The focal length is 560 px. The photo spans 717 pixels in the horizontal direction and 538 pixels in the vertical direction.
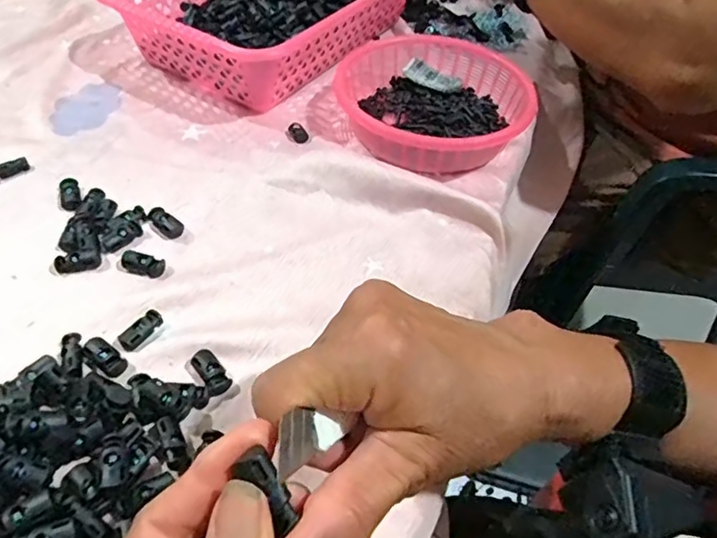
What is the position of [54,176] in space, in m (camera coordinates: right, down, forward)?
(-0.234, -0.071, 0.426)

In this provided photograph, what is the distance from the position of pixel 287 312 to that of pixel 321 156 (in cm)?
14.1

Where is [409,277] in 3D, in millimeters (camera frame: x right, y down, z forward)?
(36, 5, 396)

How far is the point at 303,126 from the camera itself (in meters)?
0.486

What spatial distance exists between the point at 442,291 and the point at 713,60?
0.988 ft

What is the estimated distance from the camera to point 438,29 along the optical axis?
23.90 inches

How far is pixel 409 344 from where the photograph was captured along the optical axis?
20.3cm

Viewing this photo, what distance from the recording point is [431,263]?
406 millimetres

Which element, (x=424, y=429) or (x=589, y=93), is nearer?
(x=424, y=429)

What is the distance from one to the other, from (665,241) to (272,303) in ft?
1.393

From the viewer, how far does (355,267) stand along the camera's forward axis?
0.398 m

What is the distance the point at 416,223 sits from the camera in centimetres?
42.4

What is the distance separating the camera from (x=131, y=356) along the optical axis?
338 mm

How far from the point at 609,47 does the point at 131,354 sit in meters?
0.455

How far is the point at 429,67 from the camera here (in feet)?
1.732

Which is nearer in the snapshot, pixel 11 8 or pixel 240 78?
pixel 240 78

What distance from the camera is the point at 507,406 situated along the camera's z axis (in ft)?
0.711

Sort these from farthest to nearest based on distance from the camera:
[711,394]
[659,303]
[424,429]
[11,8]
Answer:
1. [659,303]
2. [11,8]
3. [711,394]
4. [424,429]

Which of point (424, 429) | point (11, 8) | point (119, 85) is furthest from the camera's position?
point (11, 8)

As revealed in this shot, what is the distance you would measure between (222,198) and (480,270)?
200mm

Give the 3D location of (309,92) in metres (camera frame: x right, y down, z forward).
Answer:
(-0.047, -0.169, 0.524)

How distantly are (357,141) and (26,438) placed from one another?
0.322 metres

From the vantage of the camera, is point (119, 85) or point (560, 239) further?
point (560, 239)
